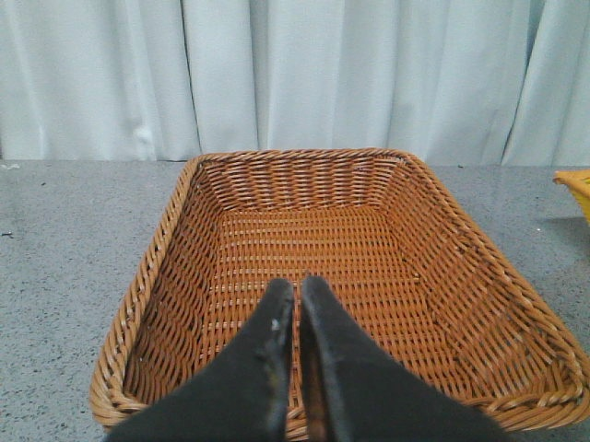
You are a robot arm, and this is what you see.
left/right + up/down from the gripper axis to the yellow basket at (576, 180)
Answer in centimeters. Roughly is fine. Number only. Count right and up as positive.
27, -6
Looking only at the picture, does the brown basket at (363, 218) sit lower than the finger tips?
no
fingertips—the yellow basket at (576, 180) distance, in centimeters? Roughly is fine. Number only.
43
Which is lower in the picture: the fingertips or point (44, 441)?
point (44, 441)
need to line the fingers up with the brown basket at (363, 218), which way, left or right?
right
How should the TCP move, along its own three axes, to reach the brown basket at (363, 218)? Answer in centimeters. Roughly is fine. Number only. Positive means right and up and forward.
8, -11, 34
